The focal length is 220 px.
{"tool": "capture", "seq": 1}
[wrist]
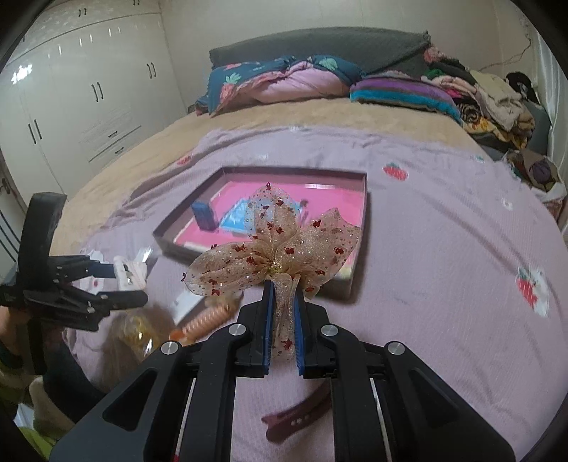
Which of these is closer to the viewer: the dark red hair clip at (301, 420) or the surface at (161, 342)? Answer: The nearer one is the dark red hair clip at (301, 420).
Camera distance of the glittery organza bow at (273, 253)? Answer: Maybe 140 millimeters.
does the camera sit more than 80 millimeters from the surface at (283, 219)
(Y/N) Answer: Y
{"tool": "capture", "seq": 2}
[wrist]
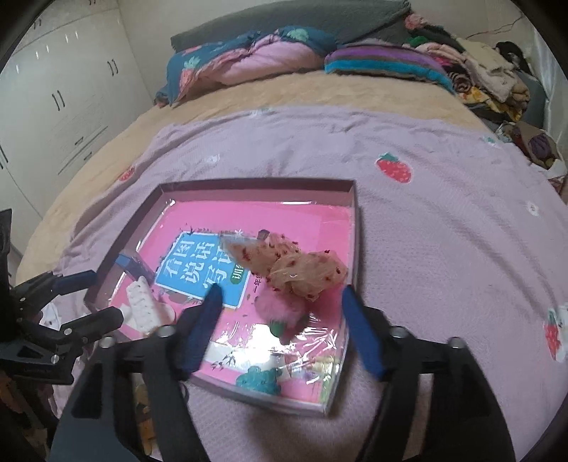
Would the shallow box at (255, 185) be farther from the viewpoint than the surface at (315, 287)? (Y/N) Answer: Y
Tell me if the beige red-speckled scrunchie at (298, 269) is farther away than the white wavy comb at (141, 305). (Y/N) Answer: N
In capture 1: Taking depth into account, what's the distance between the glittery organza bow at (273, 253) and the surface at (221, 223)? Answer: Estimated: 241 millimeters.
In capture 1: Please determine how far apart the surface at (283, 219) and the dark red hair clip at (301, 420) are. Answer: 172 millimeters
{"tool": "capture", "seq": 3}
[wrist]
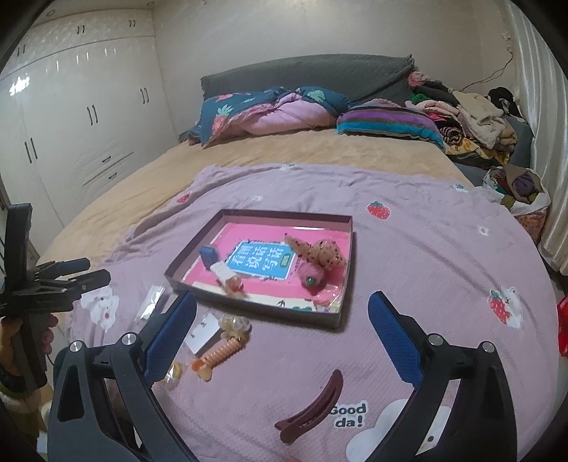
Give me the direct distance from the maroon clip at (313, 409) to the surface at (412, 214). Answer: It comes to 442 millimeters.
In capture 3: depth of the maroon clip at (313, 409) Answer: Maybe 179 millimeters.
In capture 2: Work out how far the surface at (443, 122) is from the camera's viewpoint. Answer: About 373 millimeters.
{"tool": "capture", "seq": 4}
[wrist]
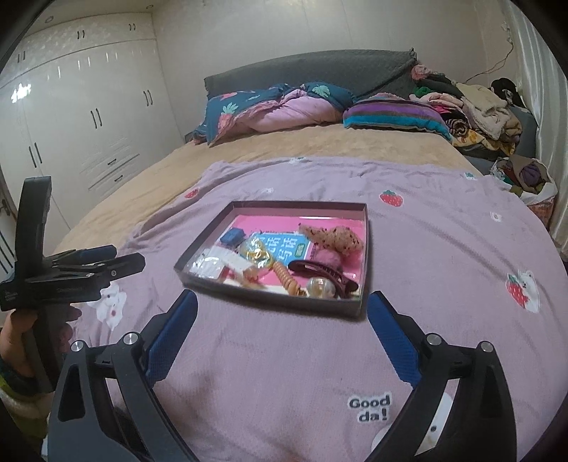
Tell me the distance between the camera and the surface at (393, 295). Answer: It's about 265 millimeters away.
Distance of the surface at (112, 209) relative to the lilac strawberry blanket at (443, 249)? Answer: Roughly 1231 millimeters.
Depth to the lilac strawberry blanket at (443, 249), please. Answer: It's 300 millimeters away.
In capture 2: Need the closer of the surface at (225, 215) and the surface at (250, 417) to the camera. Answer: the surface at (250, 417)
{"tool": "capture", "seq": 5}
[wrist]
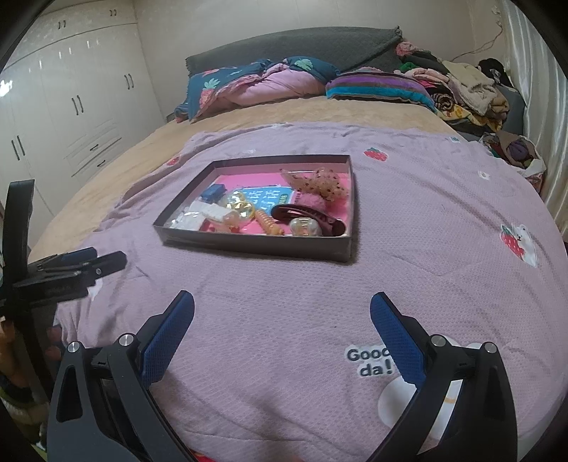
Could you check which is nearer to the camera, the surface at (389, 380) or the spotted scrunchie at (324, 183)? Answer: I'd say the surface at (389, 380).
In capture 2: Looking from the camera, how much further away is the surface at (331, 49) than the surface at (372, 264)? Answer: The surface at (331, 49) is 607 millimeters farther back.
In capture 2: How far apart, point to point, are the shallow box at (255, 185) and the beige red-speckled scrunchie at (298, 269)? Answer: I get 172 millimeters.
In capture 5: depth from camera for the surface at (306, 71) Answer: I'd say 1049 millimeters.
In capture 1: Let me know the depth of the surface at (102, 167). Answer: Depth: 1592 millimeters.
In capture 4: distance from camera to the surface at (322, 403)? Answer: About 179 millimeters.
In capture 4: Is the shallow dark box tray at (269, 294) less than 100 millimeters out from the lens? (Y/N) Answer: N
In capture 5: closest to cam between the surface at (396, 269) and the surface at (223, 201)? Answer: The surface at (396, 269) is closer to the camera.
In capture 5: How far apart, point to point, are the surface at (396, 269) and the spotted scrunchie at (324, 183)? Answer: The distance is about 145 millimeters.
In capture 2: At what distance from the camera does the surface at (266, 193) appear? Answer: It's 278 millimeters away.
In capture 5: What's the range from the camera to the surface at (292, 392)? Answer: Depth: 157 millimeters.
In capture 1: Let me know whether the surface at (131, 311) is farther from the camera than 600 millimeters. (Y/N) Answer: N
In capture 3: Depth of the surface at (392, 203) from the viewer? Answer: The surface at (392, 203) sits about 484 millimeters away.
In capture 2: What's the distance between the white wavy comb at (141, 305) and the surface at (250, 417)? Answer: About 140 millimeters, straight-line.
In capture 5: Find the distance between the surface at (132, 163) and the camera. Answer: The depth is 858 millimeters.
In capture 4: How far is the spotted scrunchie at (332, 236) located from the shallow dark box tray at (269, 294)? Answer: About 120 millimeters apart.
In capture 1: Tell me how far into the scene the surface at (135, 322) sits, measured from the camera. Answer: It's about 231 millimeters away.
